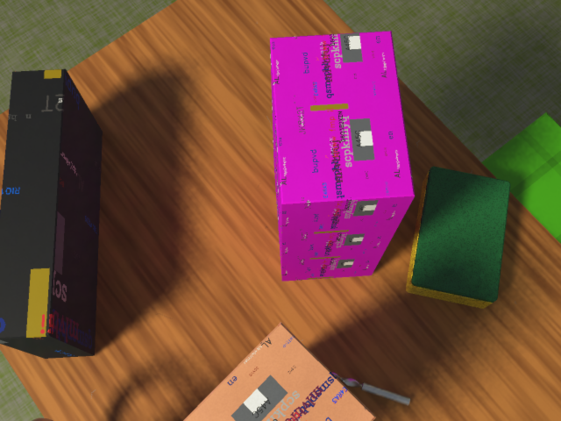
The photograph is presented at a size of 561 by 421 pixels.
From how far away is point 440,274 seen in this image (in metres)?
0.450

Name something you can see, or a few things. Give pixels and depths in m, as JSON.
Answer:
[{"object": "sponge", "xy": [459, 238], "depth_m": 0.459}, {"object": "box", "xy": [337, 153], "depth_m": 0.328}]

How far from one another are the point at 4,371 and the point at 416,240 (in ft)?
3.543

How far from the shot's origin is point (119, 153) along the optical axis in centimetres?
51.2

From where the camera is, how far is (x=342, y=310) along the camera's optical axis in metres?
0.471

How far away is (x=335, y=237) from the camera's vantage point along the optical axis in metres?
0.380

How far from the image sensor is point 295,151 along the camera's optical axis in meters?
0.329

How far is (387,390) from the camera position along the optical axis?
44.9 centimetres

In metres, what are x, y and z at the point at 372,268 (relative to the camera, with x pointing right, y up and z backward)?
(0.064, -0.041, -0.460)

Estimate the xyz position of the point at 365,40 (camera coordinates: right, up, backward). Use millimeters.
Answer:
(46, 91, -350)

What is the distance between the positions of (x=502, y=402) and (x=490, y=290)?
3.06 inches

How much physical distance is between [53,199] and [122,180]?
0.108 metres

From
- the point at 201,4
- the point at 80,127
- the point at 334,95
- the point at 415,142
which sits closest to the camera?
the point at 334,95

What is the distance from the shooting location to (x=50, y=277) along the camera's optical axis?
1.258 feet

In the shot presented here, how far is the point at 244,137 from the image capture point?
0.517 meters

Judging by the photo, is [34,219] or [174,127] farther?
[174,127]

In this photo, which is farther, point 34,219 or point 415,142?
point 415,142

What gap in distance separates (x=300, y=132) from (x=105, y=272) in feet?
0.723
